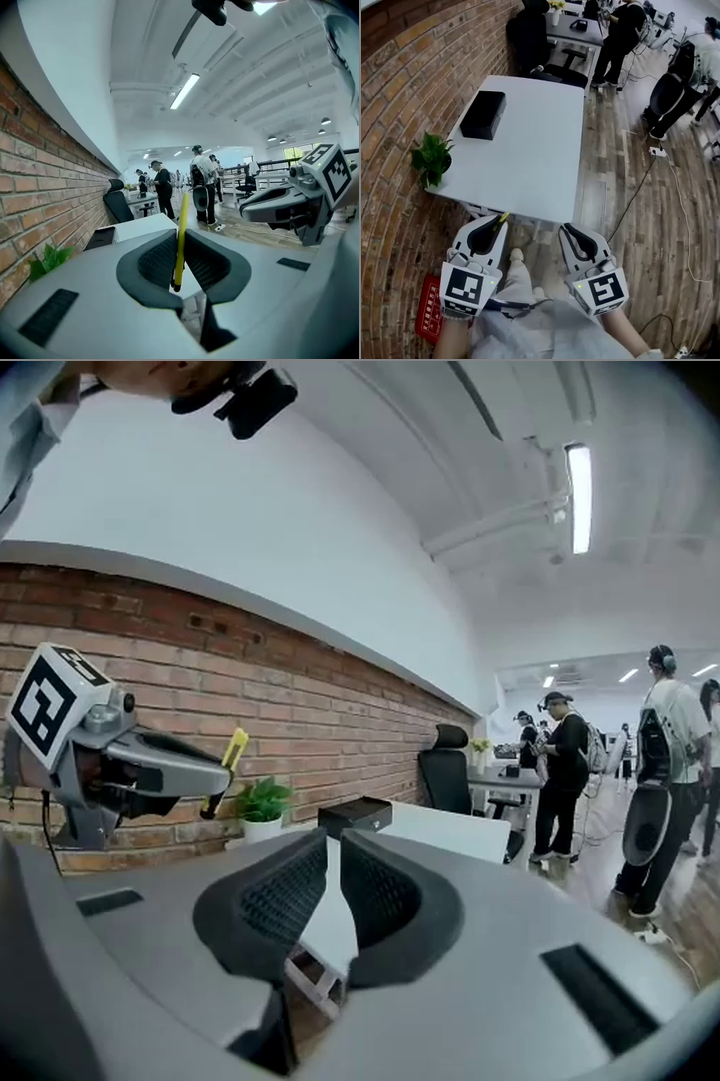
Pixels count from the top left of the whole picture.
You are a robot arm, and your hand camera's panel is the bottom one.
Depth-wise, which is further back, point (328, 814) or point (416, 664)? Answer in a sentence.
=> The farther one is point (416, 664).
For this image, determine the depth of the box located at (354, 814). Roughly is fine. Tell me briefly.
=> About 65cm from the camera.
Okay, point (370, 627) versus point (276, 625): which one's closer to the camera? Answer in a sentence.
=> Pretty sure it's point (276, 625).
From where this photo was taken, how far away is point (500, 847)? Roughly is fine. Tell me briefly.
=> Somewhere near 54cm.
